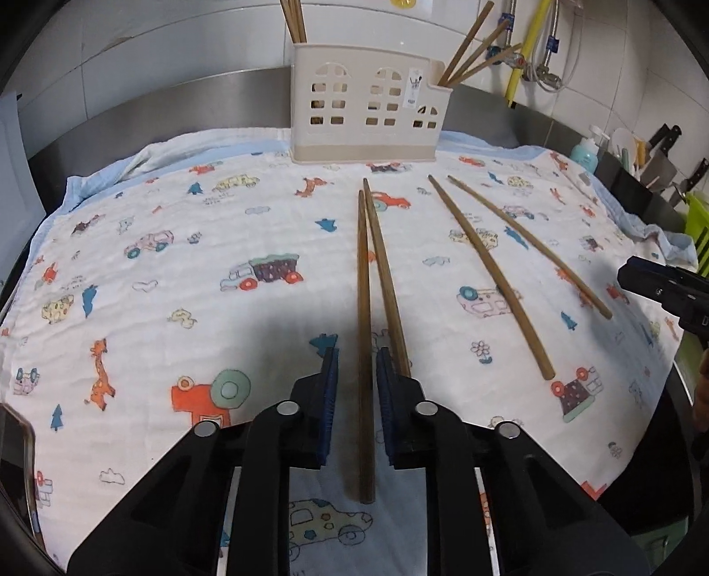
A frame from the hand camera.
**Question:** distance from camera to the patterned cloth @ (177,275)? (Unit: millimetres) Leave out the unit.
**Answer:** 160

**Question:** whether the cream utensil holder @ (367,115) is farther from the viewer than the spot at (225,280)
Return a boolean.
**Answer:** True

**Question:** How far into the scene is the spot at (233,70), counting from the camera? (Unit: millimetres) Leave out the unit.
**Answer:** 266

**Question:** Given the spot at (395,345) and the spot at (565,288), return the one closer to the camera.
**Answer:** spot at (395,345)

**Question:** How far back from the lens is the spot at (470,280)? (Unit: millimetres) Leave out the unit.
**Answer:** 185

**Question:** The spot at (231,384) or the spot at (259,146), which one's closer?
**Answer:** spot at (231,384)

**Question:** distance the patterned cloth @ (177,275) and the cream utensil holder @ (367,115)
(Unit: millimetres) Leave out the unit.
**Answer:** 248

